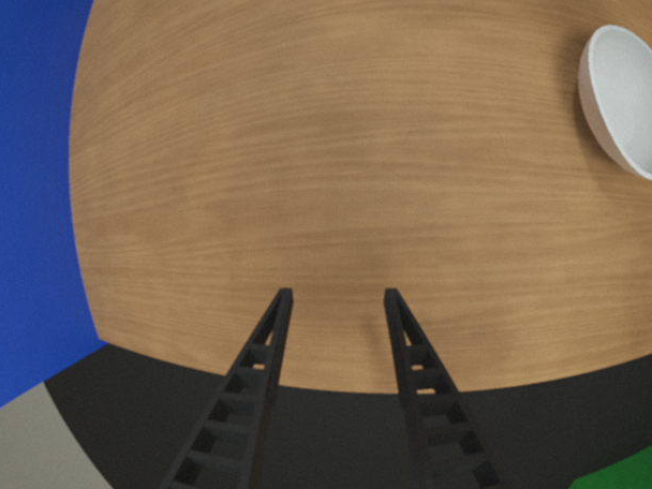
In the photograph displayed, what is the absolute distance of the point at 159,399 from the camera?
1.187 m

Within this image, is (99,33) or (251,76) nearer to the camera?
(251,76)

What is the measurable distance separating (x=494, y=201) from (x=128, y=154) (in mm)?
292

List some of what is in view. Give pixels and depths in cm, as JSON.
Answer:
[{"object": "bowl", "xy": [615, 108], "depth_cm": 10.5}]

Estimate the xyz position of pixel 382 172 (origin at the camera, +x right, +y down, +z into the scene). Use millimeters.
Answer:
(33, -43, 160)

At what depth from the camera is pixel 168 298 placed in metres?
0.218

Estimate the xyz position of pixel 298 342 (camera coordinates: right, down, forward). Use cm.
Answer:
(-2.0, 7.1, 19.4)

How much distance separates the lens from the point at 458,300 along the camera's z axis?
163 millimetres

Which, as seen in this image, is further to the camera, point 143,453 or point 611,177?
point 143,453

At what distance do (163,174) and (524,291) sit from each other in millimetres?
279

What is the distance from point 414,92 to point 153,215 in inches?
8.52

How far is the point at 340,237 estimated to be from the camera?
17.3 cm

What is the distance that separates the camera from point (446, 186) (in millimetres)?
153

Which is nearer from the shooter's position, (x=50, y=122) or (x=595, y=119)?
(x=595, y=119)

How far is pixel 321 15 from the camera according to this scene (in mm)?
148

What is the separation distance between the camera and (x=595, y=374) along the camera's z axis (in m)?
0.651

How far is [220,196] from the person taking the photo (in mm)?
188

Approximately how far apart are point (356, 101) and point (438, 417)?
1.053 m
